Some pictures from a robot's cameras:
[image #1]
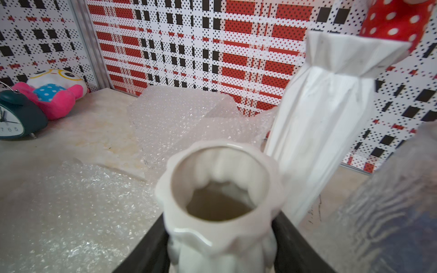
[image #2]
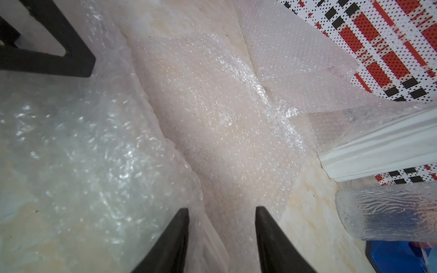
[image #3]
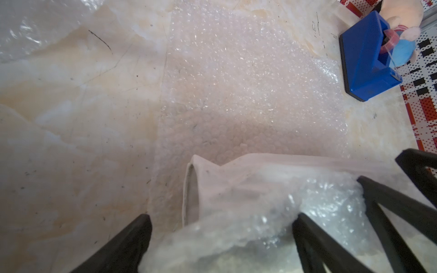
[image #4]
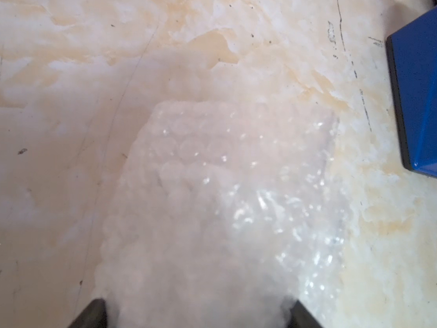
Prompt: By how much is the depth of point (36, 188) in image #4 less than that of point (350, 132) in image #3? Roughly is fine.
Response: 16 cm

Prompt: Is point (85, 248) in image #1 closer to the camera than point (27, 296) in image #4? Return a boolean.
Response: False

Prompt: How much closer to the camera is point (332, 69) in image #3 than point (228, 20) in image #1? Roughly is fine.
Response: 6 cm

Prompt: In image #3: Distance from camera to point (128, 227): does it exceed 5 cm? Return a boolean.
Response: True

